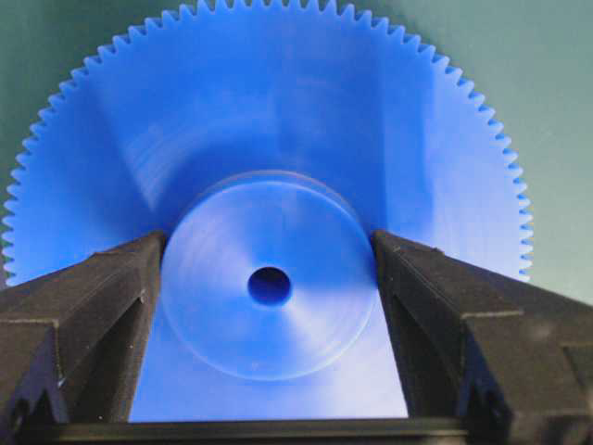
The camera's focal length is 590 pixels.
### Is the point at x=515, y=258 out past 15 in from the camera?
nope

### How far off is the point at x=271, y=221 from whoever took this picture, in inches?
around 6.3 in

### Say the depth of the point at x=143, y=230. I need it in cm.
around 17.1 cm

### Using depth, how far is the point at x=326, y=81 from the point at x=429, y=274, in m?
around 0.063 m

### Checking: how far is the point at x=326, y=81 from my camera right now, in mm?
around 159 mm

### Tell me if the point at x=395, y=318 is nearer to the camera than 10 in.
yep

